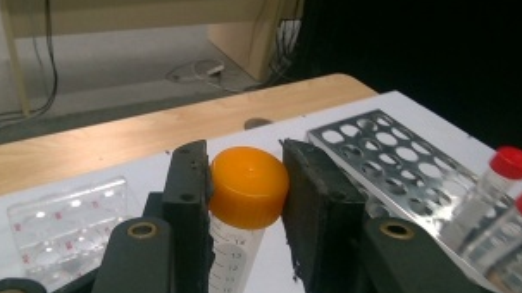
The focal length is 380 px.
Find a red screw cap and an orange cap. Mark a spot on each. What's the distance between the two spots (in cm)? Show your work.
Red screw cap: at (512, 162), depth ≈ 22.9 cm
Orange cap: at (248, 197), depth ≈ 8.3 cm
Difference across the image ≈ 17.9 cm
Depth difference = 22.9 - 8.3 = 14.6 cm
Straight-line distance = √(difference across the image² + depth difference²) = √(17.9² + 14.6²) = 23.1 cm
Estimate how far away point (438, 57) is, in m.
1.073
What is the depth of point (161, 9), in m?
1.498
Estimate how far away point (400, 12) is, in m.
1.155
